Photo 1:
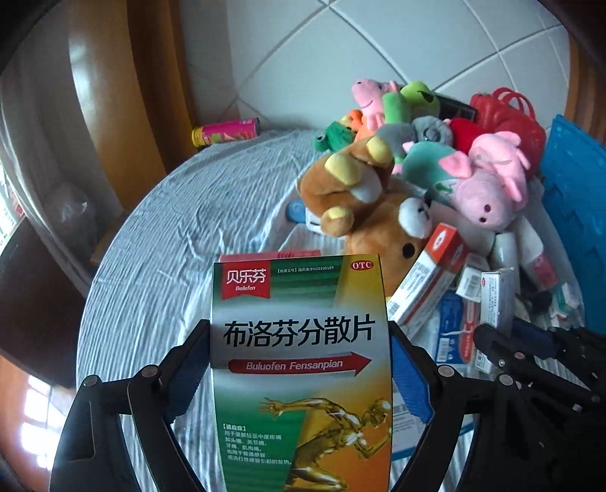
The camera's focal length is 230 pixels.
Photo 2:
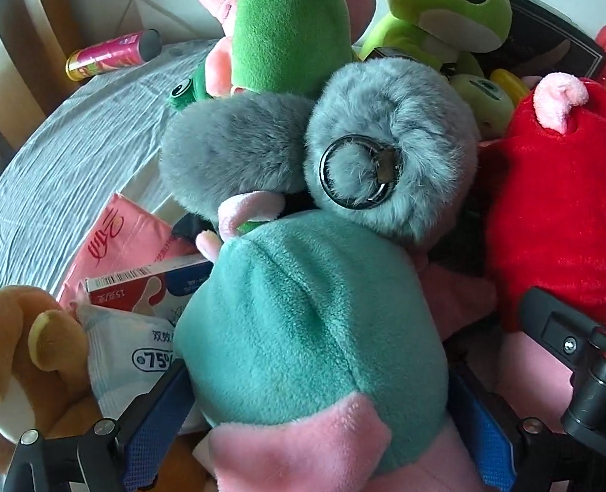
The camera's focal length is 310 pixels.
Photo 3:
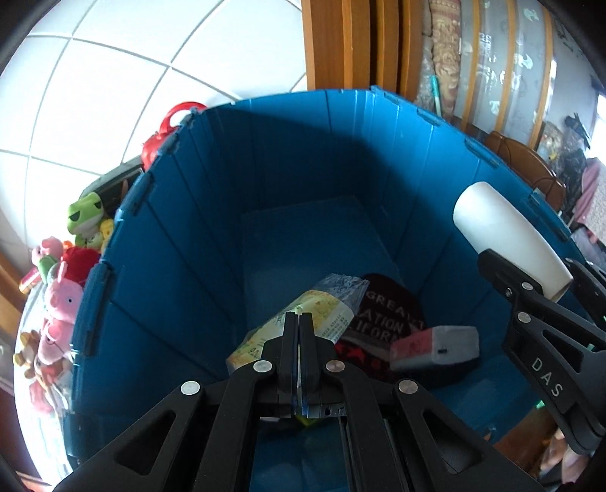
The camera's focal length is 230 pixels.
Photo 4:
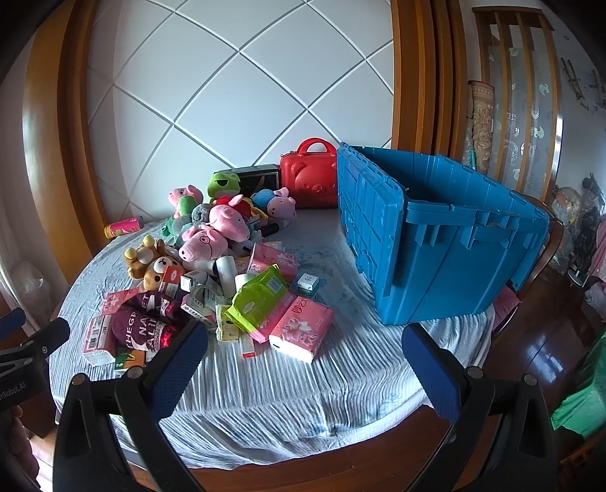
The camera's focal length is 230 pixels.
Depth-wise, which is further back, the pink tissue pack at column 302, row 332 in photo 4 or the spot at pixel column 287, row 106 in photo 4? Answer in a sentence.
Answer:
Comparing the spot at pixel column 287, row 106 in photo 4 and the pink tissue pack at column 302, row 332 in photo 4, the more distant object is the spot at pixel column 287, row 106 in photo 4.
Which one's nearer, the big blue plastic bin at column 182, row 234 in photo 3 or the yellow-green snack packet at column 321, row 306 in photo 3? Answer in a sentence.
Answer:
From the camera's viewpoint, the closer of the big blue plastic bin at column 182, row 234 in photo 3 and the yellow-green snack packet at column 321, row 306 in photo 3 is the yellow-green snack packet.
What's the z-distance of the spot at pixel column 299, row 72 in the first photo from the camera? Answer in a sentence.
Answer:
The camera is separated from the spot at pixel column 299, row 72 in the first photo by 0.533m.
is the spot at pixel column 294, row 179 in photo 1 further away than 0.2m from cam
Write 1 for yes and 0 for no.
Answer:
1
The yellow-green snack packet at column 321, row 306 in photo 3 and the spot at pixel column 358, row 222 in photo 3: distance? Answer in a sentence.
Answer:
A string stretched from the yellow-green snack packet at column 321, row 306 in photo 3 to the spot at pixel column 358, row 222 in photo 3 would measure 0.455m.
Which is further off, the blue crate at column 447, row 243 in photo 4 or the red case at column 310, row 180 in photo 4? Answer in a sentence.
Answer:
Ranking the blue crate at column 447, row 243 in photo 4 and the red case at column 310, row 180 in photo 4 by depth, the farther comes out as the red case.
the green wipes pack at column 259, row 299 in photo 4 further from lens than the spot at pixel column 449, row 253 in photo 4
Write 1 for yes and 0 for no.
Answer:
1
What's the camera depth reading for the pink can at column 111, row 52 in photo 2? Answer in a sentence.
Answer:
The distance between the lens and the pink can at column 111, row 52 in photo 2 is 0.368m.
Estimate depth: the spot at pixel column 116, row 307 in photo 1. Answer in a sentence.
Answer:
Looking through the camera, the spot at pixel column 116, row 307 in photo 1 is about 0.269m away.
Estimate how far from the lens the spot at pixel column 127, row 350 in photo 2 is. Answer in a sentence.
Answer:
From the lens, the spot at pixel column 127, row 350 in photo 2 is about 0.112m away.
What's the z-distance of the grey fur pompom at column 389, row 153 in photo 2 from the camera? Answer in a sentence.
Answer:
The grey fur pompom at column 389, row 153 in photo 2 sits 0.093m from the camera.
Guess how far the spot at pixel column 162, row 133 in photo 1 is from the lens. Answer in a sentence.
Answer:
The distance from the camera to the spot at pixel column 162, row 133 in photo 1 is 0.569m.
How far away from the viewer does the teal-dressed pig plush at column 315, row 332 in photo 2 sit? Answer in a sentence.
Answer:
The estimated depth of the teal-dressed pig plush at column 315, row 332 in photo 2 from the camera is 0.078m.
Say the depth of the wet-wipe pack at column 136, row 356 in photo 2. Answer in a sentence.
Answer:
Seen from the camera, the wet-wipe pack at column 136, row 356 in photo 2 lies at a depth of 0.113m.
